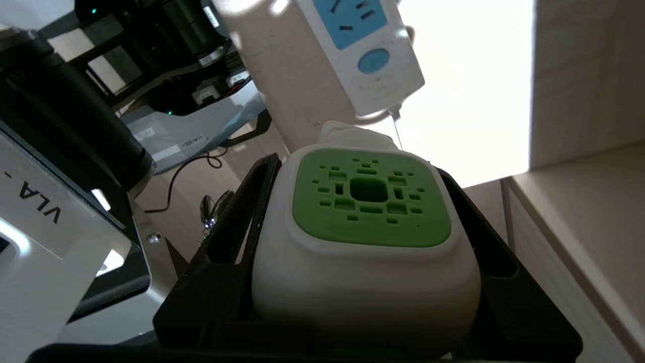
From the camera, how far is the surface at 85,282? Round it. 23 centimeters.
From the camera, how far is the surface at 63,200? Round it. 24 centimeters.
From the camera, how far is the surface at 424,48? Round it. 23 centimeters.
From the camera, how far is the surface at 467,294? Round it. 7 centimeters.
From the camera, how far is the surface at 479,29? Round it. 23 centimeters.
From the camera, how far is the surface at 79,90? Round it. 31 centimeters.
